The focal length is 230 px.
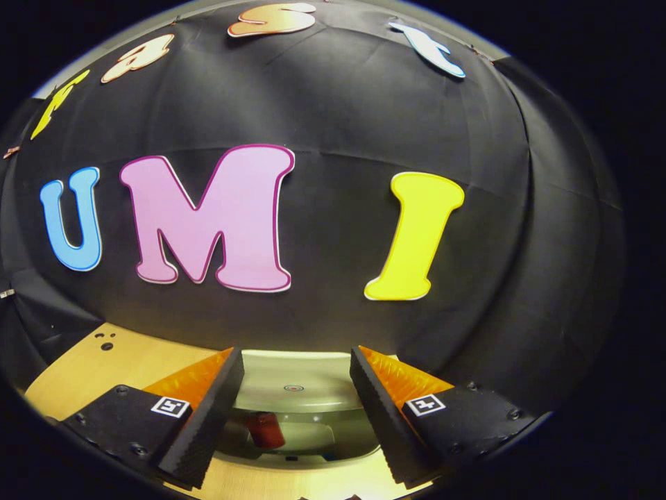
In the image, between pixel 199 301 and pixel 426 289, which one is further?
pixel 426 289

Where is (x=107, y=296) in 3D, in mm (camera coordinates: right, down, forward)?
(-643, 151, 373)

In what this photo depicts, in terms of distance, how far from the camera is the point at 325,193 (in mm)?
359

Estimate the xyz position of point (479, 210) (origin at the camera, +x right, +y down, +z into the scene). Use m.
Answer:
(0.330, -0.099, 0.406)

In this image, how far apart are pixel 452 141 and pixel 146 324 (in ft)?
3.092

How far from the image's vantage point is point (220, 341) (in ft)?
1.613

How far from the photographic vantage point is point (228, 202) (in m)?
0.335

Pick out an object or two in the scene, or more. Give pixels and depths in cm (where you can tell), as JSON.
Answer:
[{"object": "red pop can", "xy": [266, 429]}, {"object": "lid", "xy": [295, 382], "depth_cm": 13.4}]

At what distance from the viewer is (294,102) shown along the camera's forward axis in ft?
0.941

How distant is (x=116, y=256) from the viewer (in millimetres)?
325

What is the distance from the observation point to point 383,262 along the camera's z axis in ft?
1.396

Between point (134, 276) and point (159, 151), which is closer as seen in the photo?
point (159, 151)

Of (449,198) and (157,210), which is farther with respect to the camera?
(449,198)

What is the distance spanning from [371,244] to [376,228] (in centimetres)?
3.6

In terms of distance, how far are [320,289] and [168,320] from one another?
0.425 meters

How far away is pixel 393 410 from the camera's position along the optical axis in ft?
0.223

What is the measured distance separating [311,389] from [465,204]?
17.84 inches

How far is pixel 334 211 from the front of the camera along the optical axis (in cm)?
37.3
